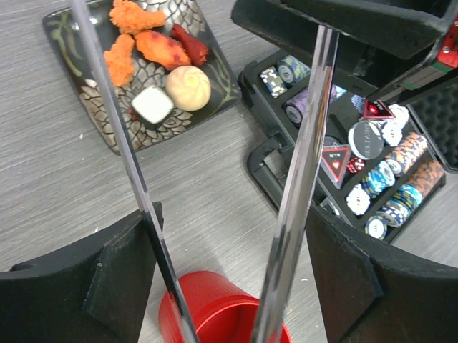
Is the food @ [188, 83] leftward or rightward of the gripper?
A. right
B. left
B

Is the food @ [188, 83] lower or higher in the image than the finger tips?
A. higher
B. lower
A

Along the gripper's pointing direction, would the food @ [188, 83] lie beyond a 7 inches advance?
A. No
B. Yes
B

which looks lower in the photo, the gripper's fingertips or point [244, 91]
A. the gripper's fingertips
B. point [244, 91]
A

